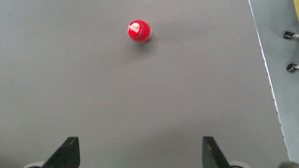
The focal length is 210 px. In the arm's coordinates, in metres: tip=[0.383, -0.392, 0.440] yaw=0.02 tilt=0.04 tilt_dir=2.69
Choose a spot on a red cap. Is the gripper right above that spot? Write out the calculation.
Red cap: pixel (138, 31)
Where the gripper would land: (154, 69)
Error right in the picture ≈ -0.027 m
Error up in the picture ≈ 0.101 m
Picture right, in the arm's axes = (cos(yaw), sin(yaw)) = (cos(0.02), sin(0.02)) = (1.000, 0.020)
Picture up, in the arm's axes = (-sin(yaw), cos(yaw)) = (-0.020, 1.000)
Move = error right · picture right + error up · picture up = -0.027 · (1.000, 0.020) + 0.101 · (-0.020, 1.000) = (-0.029, 0.100) m
New position = tip + move = (0.383, -0.392) + (-0.029, 0.100) = (0.354, -0.292) m
Distance to move = √((-0.029)² + 0.100²) = 0.104 m
Lined up (within 0.02 m)? 0.104 ≥ 0.02, so no
